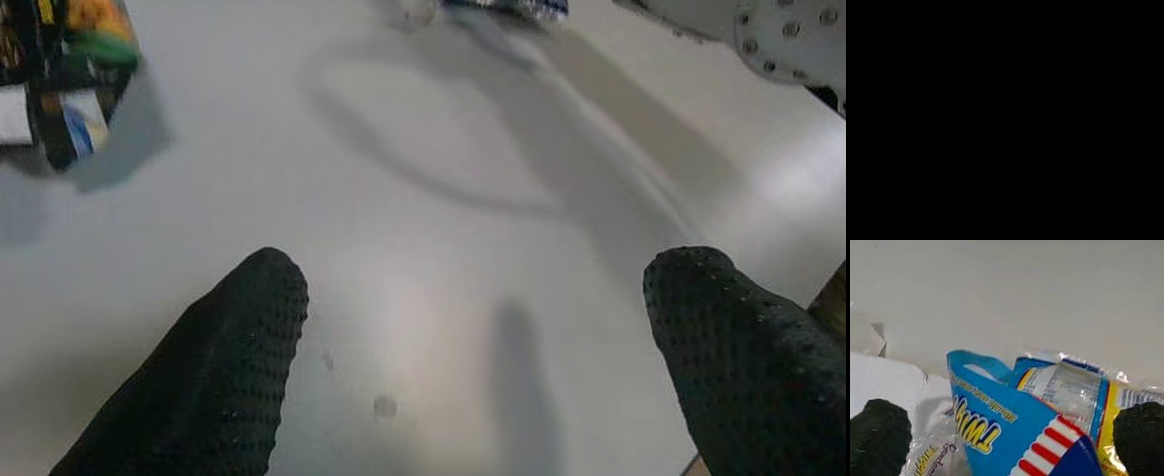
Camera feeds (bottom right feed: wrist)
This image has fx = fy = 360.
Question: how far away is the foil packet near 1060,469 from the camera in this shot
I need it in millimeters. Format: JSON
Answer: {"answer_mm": 114}

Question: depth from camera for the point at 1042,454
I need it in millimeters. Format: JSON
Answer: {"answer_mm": 117}

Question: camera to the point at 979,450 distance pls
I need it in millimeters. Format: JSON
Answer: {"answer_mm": 125}

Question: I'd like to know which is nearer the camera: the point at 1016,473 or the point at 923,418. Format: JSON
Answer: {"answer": "point at 1016,473"}

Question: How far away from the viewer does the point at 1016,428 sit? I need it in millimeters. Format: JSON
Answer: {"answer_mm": 123}

